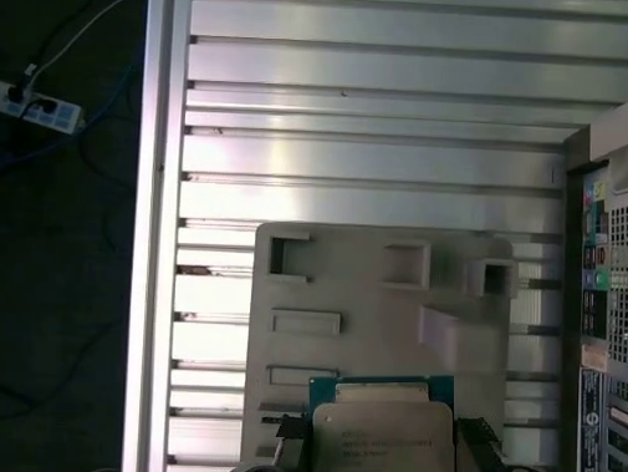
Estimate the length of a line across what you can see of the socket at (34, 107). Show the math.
True span ~ 7.4 cm
Edge pixels: (30, 122), (39, 94)
Span in the image = sqrt((39 - 30)**2 + (122 - 94)**2) = 29 px
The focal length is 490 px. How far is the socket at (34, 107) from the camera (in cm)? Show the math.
Depth = focal length * true span / span in the image = 490 * 7.4 / 29 = 125.0 cm
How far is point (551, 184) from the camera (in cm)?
42.7
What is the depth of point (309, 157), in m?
0.422
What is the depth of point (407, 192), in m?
0.423
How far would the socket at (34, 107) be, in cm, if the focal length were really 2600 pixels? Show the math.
Depth = focal length * true span / span in the image = 2600 * 7.4 / 29 = 663.4 cm
